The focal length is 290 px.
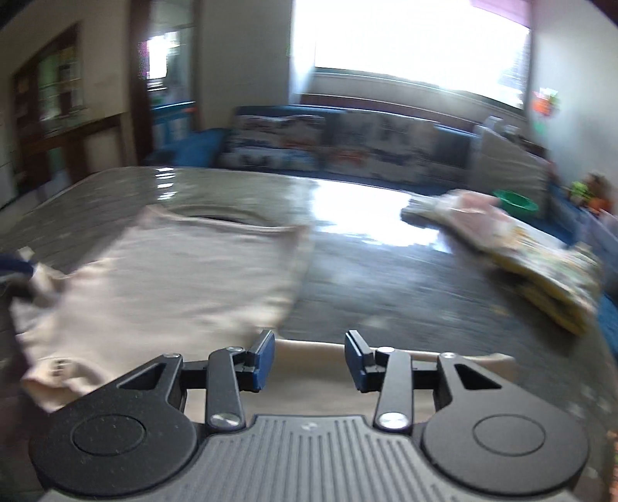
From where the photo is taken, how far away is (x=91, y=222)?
41.6 cm

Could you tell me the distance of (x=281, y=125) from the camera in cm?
171.9

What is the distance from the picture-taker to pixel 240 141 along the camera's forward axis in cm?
174.1

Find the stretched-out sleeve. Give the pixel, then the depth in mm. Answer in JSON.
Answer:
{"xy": [309, 353], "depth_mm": 219}

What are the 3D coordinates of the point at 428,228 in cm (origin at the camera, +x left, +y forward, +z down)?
(-19.6, 44.5, -6.5)

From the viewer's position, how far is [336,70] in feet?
7.224

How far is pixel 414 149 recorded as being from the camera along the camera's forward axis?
1.608 meters

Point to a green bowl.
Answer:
(516, 201)

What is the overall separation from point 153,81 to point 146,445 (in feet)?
14.391

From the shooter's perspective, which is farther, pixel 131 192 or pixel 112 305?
pixel 131 192

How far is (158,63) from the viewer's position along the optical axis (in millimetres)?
2839

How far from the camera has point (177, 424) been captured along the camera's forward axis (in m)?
0.051

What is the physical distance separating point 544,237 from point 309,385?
575 millimetres

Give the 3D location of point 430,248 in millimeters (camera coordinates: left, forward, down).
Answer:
(-175, 389, -26)

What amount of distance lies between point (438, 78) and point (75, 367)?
2.989m

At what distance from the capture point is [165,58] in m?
2.901

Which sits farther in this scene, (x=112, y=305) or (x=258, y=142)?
(x=258, y=142)

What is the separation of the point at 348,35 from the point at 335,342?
287.2 centimetres

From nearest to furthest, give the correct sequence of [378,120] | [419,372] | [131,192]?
[419,372]
[131,192]
[378,120]
